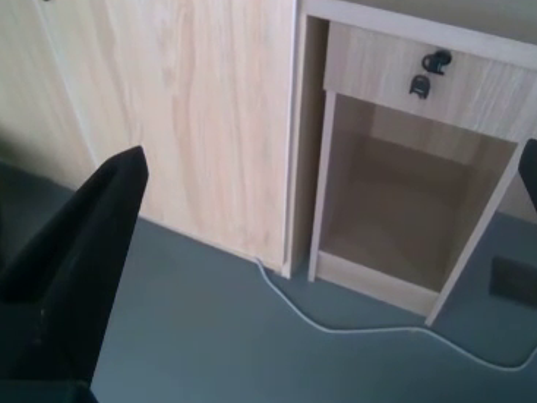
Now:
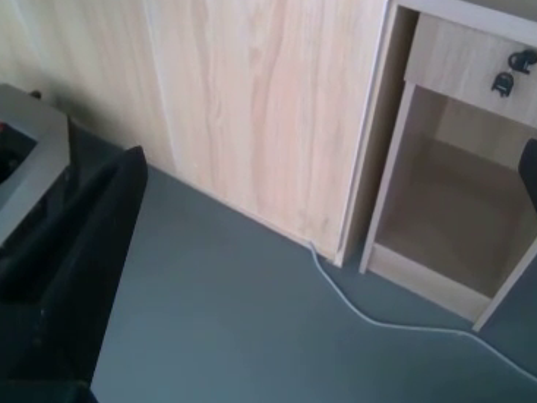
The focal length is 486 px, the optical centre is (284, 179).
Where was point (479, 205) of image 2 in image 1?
[419, 200]
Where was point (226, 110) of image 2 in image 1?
[149, 133]
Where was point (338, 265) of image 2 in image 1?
[287, 277]
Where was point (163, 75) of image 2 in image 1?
[78, 102]
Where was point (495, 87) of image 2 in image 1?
[412, 90]
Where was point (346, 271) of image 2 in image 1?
[295, 282]
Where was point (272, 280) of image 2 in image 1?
[221, 300]
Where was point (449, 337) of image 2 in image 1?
[403, 335]
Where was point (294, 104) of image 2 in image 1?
[218, 122]
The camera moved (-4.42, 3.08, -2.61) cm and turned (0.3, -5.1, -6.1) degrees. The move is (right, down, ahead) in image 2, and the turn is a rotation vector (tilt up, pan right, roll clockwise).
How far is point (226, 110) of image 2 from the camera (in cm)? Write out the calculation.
Same point in image 1: (149, 133)
Lens distortion: small
Without the rotation = (149, 133) rotated by (-0.3, 5.1, 6.1) degrees = (200, 125)
Parallax in x = 200 - 226 = -26 px
Pixels from centre = 200 - 284 = -84 px
Depth = (focal length × move right - pixels from centre × move ahead) / parallax = (486 × (-4.42) - (-84) × (-2.61)) / (-26) = (-2148.12 - 219.24) / (-26) = -2367.36 / (-26) = 91.1 cm
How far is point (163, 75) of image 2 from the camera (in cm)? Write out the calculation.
Same point in image 1: (78, 102)
Lens distortion: small
Without the rotation = (78, 102) rotated by (-0.3, 5.1, 6.1) degrees = (136, 89)
Parallax in x = 136 - 163 = -27 px
Pixels from centre = 136 - 284 = -148 px
Depth = (focal length × move right - pixels from centre × move ahead) / parallax = (486 × (-4.42) - (-148) × (-2.61)) / (-27) = (-2148.12 - 386.28) / (-27) = -2534.4 / (-27) = 93.9 cm
